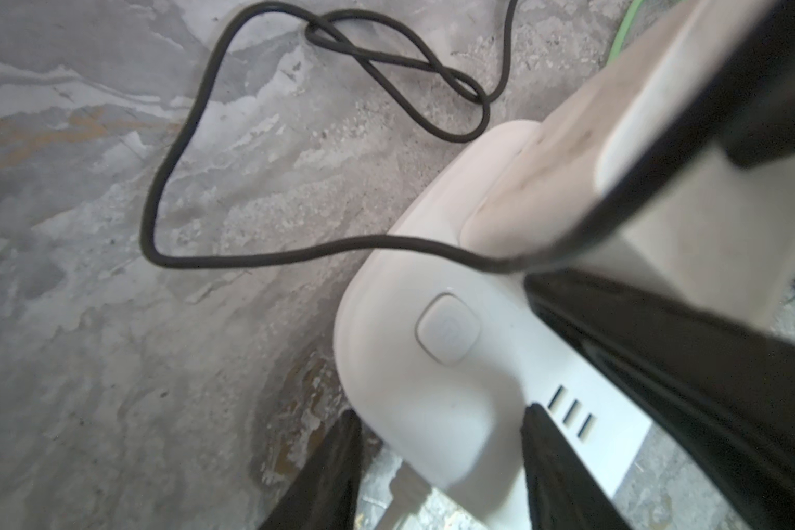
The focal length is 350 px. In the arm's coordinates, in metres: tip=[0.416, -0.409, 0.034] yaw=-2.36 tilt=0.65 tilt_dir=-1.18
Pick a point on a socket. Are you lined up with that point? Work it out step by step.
Socket: at (399, 392)
Spot straight below the gripper: (438, 427)
Error right in the picture ≈ -0.011 m
Error up in the picture ≈ 0.010 m
Picture right, in the arm's axes = (cos(yaw), sin(yaw)) = (cos(-2.36), sin(-2.36)) = (-0.710, -0.704)
Picture up, in the arm's axes = (-sin(yaw), cos(yaw)) = (0.704, -0.710)
Move = error right × picture right + error up × picture up = -0.011 × (-0.710, -0.704) + 0.010 × (0.704, -0.710) = (0.015, 0.001) m
New position = tip + move = (0.416, -0.409) + (0.015, 0.001) = (0.431, -0.408) m
Distance to move = √(0.015² + 0.001²) = 0.015 m
Lined up (within 0.02 m)? 0.015 < 0.02, so yes
